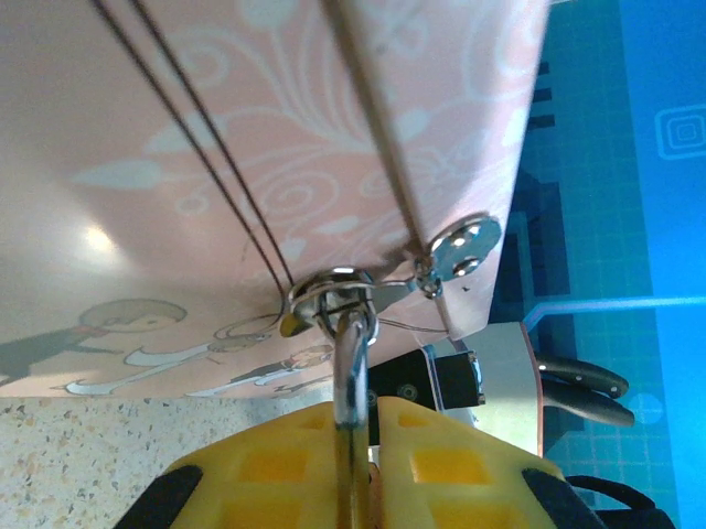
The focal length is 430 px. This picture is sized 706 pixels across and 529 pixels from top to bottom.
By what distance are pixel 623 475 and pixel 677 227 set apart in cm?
36.9

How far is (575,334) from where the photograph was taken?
0.642m

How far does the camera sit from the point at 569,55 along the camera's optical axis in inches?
26.19

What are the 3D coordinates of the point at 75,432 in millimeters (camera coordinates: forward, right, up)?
(144, -94, -57)

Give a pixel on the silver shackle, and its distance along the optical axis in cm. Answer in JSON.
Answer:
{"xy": [351, 369], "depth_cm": 6.4}

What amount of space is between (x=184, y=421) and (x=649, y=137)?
71.9 cm

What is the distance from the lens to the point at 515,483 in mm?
59

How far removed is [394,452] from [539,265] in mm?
657

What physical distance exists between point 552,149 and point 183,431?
0.659 m

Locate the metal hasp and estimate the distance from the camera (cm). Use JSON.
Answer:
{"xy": [325, 291], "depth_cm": 7.9}

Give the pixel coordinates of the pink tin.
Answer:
(222, 132)

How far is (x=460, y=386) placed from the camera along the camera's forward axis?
0.193 meters

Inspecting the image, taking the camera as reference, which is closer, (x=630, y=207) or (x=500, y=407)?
(x=500, y=407)

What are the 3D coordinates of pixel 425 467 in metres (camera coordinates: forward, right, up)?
(0.069, 0.012, -0.033)

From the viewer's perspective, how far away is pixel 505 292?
0.670m

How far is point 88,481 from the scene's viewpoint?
14.7 centimetres

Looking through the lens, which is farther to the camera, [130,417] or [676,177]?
[676,177]

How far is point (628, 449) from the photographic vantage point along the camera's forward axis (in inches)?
24.42

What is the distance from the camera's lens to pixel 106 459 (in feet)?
0.509

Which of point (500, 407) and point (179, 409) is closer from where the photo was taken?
point (179, 409)
